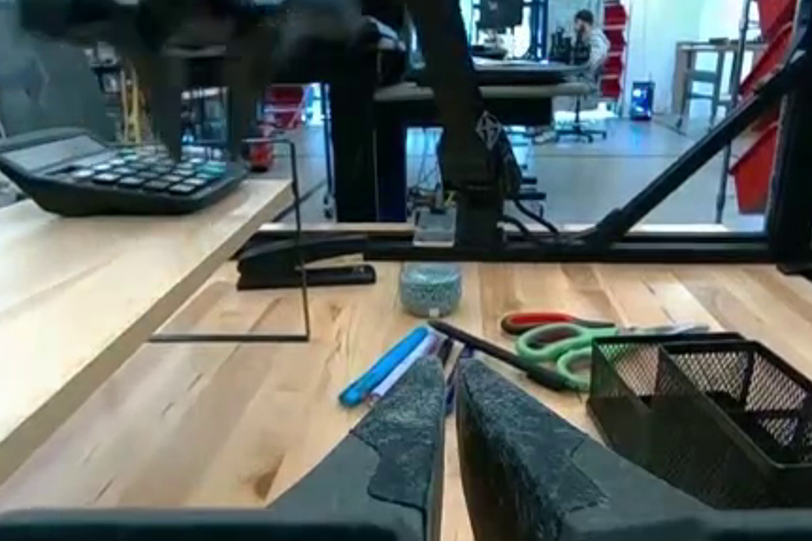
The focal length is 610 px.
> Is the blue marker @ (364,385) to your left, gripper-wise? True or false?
True
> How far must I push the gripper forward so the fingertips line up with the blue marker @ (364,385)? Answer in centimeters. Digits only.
31.1
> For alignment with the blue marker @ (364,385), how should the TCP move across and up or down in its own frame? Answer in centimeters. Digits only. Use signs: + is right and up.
(-3.5, -17.6)
